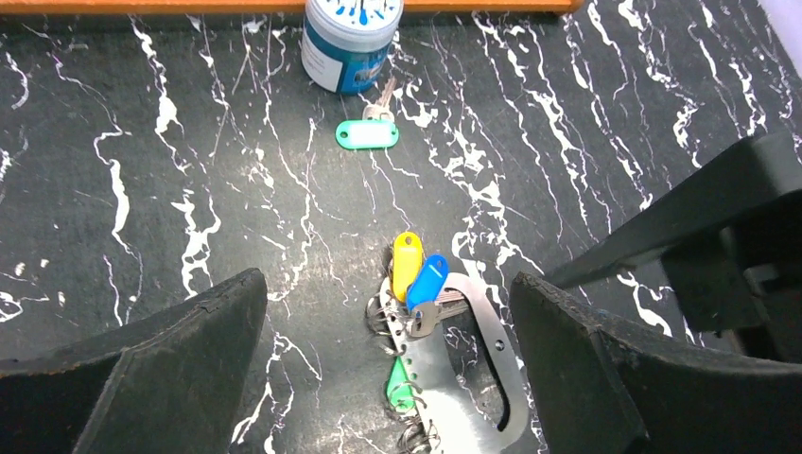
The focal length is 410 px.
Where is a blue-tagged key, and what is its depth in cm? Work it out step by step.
Position in the image: (427, 286)
Edges: (415, 306), (443, 257)
Apparent size = √((443 − 415)² + (306 − 257)²) = 56 px
Actual size ≈ 3.8 cm
Depth = focal length × actual size ÷ apparent size = 410 × 3.8 ÷ 56 = 27.8 cm
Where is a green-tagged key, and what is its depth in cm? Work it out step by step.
Position in the image: (363, 134)
Edges: (337, 135), (398, 135)
Apparent size = 398 − 337 = 61 px
Actual size ≈ 4.8 cm
Depth = focal length × actual size ÷ apparent size = 410 × 4.8 ÷ 61 = 32.3 cm
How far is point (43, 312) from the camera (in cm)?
23.1
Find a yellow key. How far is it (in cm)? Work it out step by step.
Position in the image: (408, 246)
Edges: (406, 290), (408, 232)
Apparent size = √((408 − 406)² + (290 − 232)²) = 58 px
Actual size ≈ 4.1 cm
Depth = focal length × actual size ÷ apparent size = 410 × 4.1 ÷ 58 = 29.0 cm
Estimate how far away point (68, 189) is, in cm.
25.2
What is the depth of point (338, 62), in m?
0.287
